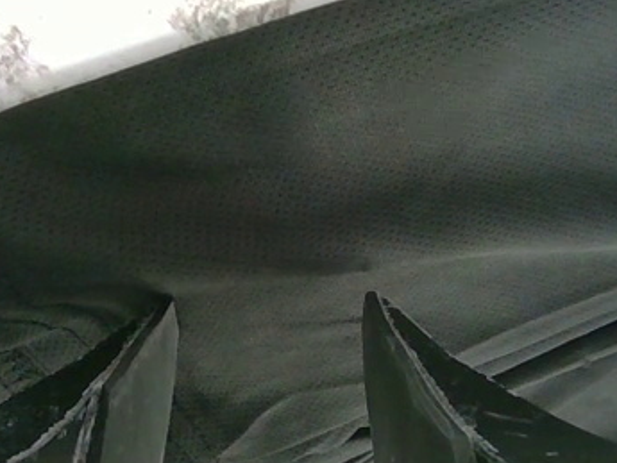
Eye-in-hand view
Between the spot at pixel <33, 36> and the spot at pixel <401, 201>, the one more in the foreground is the spot at pixel <33, 36>.
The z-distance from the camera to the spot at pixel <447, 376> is 0.102 metres.
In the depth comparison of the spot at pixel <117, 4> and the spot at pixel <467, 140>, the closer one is the spot at pixel <117, 4>.
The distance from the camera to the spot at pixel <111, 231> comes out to 0.119 metres.
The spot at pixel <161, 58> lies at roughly 0.112 metres from the camera.
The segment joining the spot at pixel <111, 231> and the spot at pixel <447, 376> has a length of 0.060 metres.
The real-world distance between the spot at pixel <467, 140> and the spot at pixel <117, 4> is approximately 0.072 metres.
